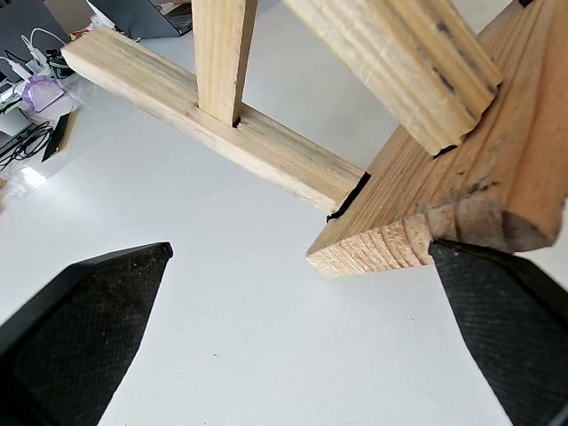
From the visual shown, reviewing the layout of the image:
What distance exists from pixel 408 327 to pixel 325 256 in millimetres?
70

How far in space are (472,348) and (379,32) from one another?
0.107 meters

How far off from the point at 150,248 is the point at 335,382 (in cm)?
13.9

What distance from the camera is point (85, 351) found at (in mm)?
61

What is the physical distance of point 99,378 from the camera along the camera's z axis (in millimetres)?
65

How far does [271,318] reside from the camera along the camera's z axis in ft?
0.669

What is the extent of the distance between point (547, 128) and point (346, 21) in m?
0.076

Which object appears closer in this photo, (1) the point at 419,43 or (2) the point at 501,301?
(2) the point at 501,301

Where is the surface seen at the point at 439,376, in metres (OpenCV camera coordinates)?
(0.085, 0.084, 0.154)

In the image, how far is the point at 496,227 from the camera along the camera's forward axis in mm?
82

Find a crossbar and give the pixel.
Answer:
[218, 53]

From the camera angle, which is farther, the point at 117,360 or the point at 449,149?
the point at 449,149

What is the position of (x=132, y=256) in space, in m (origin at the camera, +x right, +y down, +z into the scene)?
(-0.046, 0.008, 0.079)

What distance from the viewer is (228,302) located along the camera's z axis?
0.223 meters

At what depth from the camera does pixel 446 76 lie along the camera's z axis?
100mm

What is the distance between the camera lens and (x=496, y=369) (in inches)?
2.62

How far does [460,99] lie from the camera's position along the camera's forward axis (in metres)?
0.101

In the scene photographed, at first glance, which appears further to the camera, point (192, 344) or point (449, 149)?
point (192, 344)
